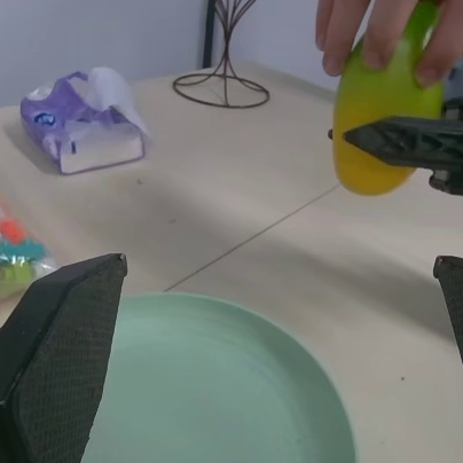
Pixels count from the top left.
Q1. Would a 6 centimetres slot accommodate the small purple-and-white tissue pack widthwise?
A1. no

